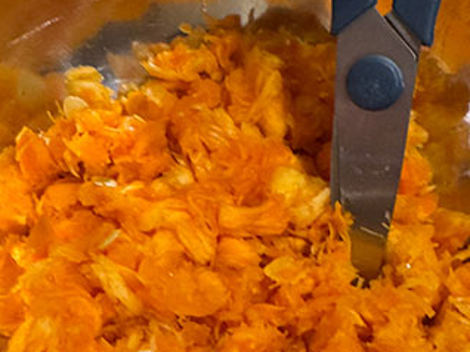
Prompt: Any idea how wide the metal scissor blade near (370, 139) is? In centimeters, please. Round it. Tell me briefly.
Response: The real-world width of the metal scissor blade near (370, 139) is close to 2 cm.

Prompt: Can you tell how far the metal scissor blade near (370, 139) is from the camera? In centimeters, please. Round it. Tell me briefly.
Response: The depth of the metal scissor blade near (370, 139) is 32 cm.

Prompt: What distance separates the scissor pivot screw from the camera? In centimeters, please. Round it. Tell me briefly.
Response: The distance from the camera to the scissor pivot screw is 30 cm.

